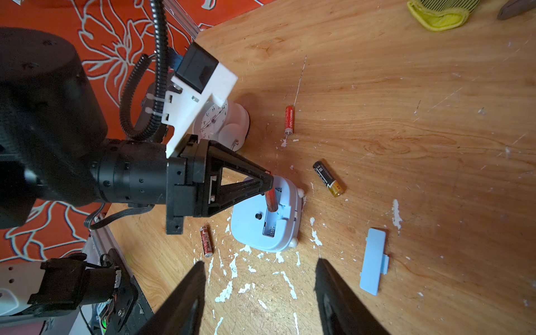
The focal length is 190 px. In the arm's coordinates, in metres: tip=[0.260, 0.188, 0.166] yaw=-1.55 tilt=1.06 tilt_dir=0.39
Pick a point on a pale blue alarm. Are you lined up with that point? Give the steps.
Pale blue alarm: at (249, 229)
Going straight down, the gripper lands at: (336, 271)
Error right in the image ≈ -0.092 m
Error up in the image ≈ 0.043 m
Image right, in the arm's axes = (cos(yaw), sin(yaw)) = (cos(-1.55), sin(-1.55)) = (0.021, -1.000)
Image up, in the arm's axes = (-sin(yaw), cos(yaw)) = (1.000, 0.021)
Move = error right × image right + error up × image up = -0.092 × (0.021, -1.000) + 0.043 × (1.000, 0.021) = (0.041, 0.093) m
Goal = tip + move = (0.260, 0.188) + (0.041, 0.093) = (0.301, 0.281) m
Length of the move = √(0.041² + 0.093²) = 0.102 m
Lined up (within 0.02 m)? 0.102 ≥ 0.02, so no
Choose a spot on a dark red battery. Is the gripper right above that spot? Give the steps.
Dark red battery: at (207, 241)
Going straight down, the gripper lands at: (336, 271)
Error right in the image ≈ -0.202 m
Error up in the image ≈ 0.038 m
Image right, in the arm's axes = (cos(yaw), sin(yaw)) = (cos(-1.55), sin(-1.55)) = (0.021, -1.000)
Image up, in the arm's axes = (-sin(yaw), cos(yaw)) = (1.000, 0.021)
Move = error right × image right + error up × image up = -0.202 × (0.021, -1.000) + 0.038 × (1.000, 0.021) = (0.034, 0.203) m
Goal = tip + move = (0.260, 0.188) + (0.034, 0.203) = (0.294, 0.391) m
Length of the move = √(0.034² + 0.203²) = 0.206 m
Lined up (within 0.02 m)? 0.206 ≥ 0.02, so no
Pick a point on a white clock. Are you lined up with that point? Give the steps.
White clock: at (214, 118)
Going straight down, the gripper lands at: (336, 271)
Error right in the image ≈ -0.183 m
Error up in the image ≈ 0.247 m
Image right, in the arm's axes = (cos(yaw), sin(yaw)) = (cos(-1.55), sin(-1.55)) = (0.021, -1.000)
Image up, in the arm's axes = (-sin(yaw), cos(yaw)) = (1.000, 0.021)
Move = error right × image right + error up × image up = -0.183 × (0.021, -1.000) + 0.247 × (1.000, 0.021) = (0.243, 0.188) m
Goal = tip + move = (0.260, 0.188) + (0.243, 0.188) = (0.503, 0.376) m
Length of the move = √(0.243² + 0.188²) = 0.307 m
Lined up (within 0.02 m)? 0.307 ≥ 0.02, so no
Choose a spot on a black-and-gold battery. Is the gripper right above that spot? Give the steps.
Black-and-gold battery: at (329, 178)
Going straight down, the gripper lands at: (336, 271)
Error right in the image ≈ 0.011 m (measured parallel to the ground, though from here the point appears left of the landing spot)
Error up in the image ≈ 0.096 m
Image right, in the arm's axes = (cos(yaw), sin(yaw)) = (cos(-1.55), sin(-1.55)) = (0.021, -1.000)
Image up, in the arm's axes = (-sin(yaw), cos(yaw)) = (1.000, 0.021)
Move = error right × image right + error up × image up = 0.011 × (0.021, -1.000) + 0.096 × (1.000, 0.021) = (0.096, -0.009) m
Goal = tip + move = (0.260, 0.188) + (0.096, -0.009) = (0.356, 0.179) m
Length of the move = √(0.096² + (-0.009)²) = 0.096 m
Lined up (within 0.02 m)? 0.096 ≥ 0.02, so no
